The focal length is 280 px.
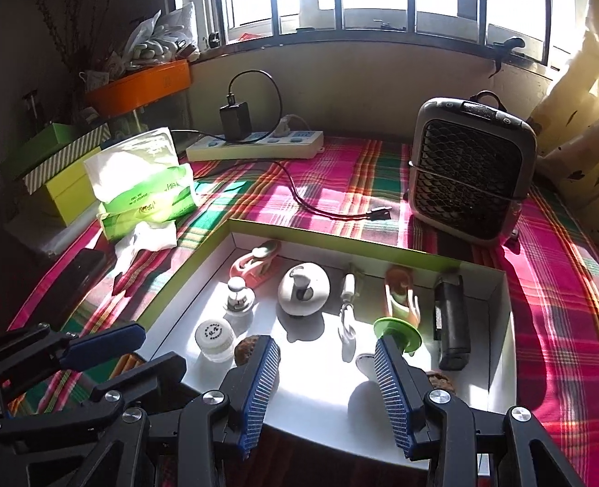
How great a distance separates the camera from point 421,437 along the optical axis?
59 mm

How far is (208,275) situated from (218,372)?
0.093m

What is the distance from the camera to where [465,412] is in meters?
0.059

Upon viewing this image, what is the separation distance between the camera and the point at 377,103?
0.506m

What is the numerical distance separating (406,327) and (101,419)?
163mm

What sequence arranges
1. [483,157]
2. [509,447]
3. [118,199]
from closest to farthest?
[509,447] → [483,157] → [118,199]

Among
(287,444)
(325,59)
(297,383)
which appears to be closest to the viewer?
(287,444)

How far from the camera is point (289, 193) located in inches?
13.94

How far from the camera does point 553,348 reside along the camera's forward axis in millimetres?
146

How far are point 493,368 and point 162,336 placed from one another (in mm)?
243

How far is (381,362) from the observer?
0.336ft

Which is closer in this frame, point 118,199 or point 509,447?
point 509,447

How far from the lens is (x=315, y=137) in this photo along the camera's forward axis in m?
0.452

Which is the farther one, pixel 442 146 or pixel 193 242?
pixel 193 242

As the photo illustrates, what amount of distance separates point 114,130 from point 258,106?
337 mm

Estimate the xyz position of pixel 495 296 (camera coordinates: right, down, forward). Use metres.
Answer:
(0.151, 0.037, 0.177)

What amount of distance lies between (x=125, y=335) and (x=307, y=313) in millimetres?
125

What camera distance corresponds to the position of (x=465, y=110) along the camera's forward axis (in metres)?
0.192

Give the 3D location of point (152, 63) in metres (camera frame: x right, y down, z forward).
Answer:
(-0.315, -0.384, 0.447)

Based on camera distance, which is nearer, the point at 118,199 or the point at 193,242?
the point at 193,242

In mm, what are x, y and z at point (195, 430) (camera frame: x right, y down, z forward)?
(-30, 50, 61)

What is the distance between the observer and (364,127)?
21.52 inches

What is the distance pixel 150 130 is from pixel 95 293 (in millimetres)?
449
